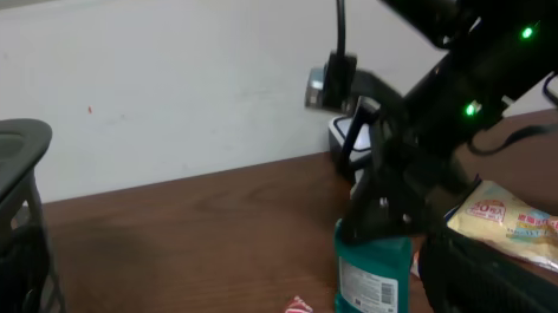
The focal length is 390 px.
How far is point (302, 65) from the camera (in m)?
0.669
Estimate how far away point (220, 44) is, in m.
0.642
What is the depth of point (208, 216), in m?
0.610
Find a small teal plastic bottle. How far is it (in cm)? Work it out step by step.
Location: (374, 262)
Opposite edges: (338, 271), (409, 271)
Apparent span = 409 - 338 = 71 px
Physical span ≈ 6.3 cm
Depth = focal length × physical span / apparent span = 390 × 6.3 / 71 = 34.6 cm
